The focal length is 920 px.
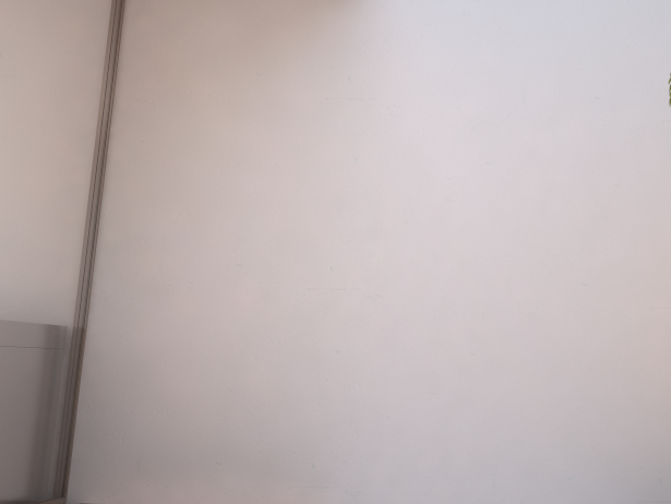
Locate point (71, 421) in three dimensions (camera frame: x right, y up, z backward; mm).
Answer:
(-1090, -744, -4404)

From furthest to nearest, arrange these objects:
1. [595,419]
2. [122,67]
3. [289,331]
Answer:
[122,67] > [289,331] > [595,419]

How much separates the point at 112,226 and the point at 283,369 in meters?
1.00

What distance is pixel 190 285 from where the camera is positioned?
4400 mm

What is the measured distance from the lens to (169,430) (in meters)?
4.33

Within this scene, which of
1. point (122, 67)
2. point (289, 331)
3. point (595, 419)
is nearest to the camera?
point (595, 419)

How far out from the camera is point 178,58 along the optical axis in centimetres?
455

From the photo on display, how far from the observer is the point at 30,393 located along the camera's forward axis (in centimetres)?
406

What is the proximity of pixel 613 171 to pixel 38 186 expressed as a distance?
93.2 inches

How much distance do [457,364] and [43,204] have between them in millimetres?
1794

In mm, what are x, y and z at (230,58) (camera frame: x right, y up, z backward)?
(-464, 879, -4505)

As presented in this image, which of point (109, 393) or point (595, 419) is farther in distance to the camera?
point (109, 393)

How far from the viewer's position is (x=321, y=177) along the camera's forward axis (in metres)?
4.35

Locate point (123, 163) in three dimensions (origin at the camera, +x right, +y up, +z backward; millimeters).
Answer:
(-912, 392, -4534)

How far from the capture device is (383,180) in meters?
4.29

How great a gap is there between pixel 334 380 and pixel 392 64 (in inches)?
57.5

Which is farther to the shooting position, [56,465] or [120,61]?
[120,61]

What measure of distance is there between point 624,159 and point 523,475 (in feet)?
4.94

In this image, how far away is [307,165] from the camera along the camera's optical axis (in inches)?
172

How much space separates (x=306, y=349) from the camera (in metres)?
4.26

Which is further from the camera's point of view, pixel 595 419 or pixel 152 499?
pixel 152 499

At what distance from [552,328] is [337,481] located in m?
1.16

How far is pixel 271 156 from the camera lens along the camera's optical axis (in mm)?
4408
